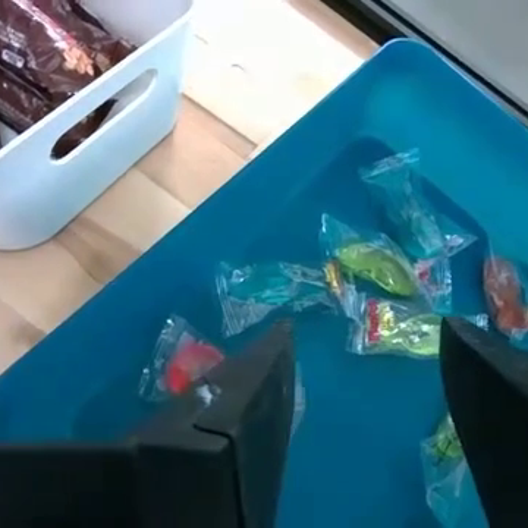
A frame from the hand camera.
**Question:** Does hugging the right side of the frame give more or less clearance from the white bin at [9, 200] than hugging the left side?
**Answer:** more

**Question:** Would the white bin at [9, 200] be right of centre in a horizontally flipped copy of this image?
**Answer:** yes

